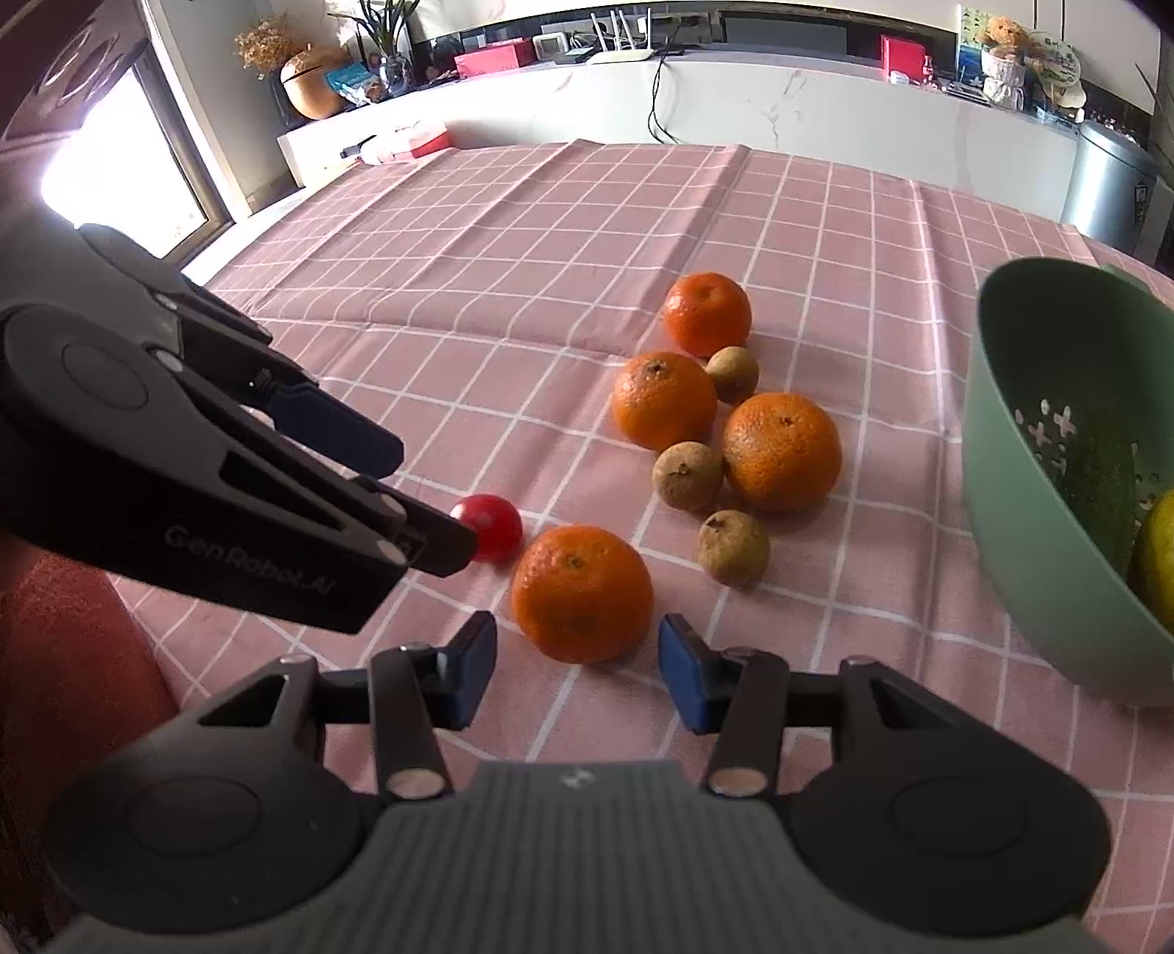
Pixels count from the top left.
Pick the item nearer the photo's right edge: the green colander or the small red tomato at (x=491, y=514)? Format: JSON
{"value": "the green colander"}
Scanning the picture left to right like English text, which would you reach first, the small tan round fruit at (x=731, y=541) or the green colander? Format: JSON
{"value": "the small tan round fruit"}
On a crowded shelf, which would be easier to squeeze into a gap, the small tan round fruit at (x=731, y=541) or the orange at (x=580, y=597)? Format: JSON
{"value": "the small tan round fruit"}
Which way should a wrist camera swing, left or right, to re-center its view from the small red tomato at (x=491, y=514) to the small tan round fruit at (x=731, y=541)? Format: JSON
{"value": "right"}
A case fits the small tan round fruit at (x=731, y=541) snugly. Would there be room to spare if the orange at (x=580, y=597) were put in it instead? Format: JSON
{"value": "no"}
